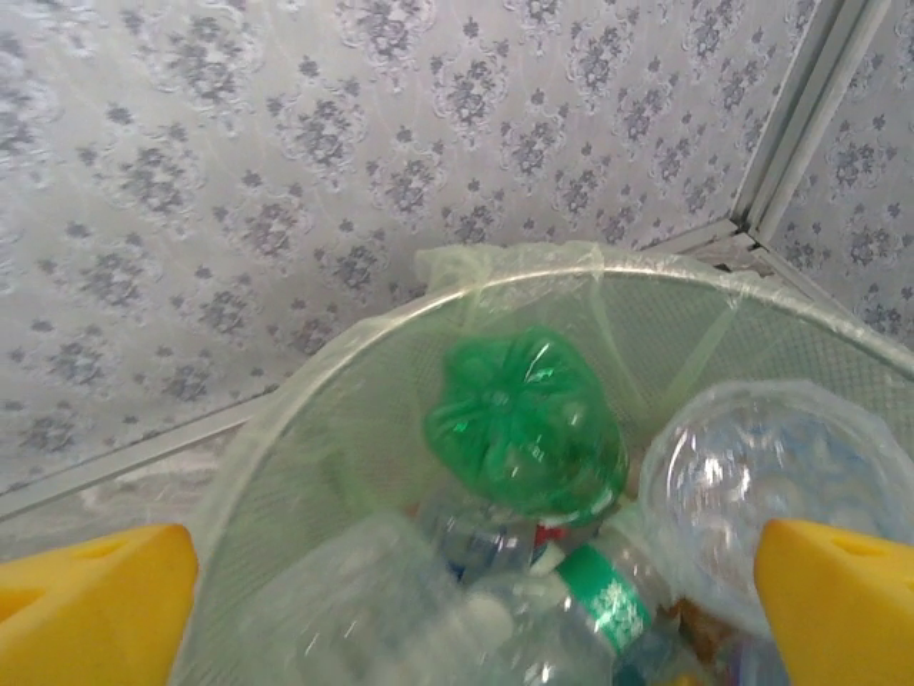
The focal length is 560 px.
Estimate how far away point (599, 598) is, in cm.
21.8
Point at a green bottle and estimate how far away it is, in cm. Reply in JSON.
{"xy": [521, 422], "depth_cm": 17.7}
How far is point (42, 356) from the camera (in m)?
0.417
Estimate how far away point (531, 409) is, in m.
0.178
